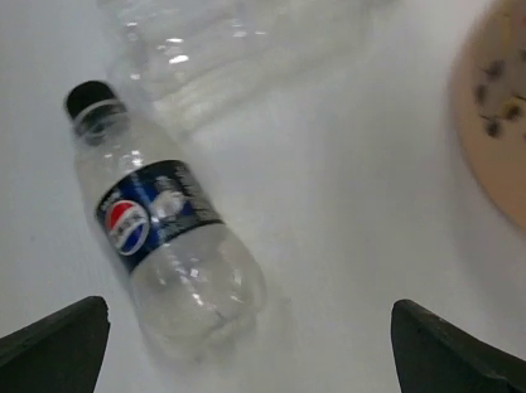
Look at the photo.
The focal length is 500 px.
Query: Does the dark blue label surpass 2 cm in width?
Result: yes
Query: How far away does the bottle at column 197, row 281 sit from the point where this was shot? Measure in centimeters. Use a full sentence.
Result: The distance between the lens and the bottle at column 197, row 281 is 23.2 cm.
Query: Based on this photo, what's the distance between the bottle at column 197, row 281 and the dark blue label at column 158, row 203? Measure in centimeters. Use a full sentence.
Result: From the bottle at column 197, row 281 to the dark blue label at column 158, row 203 it is 4.2 cm.
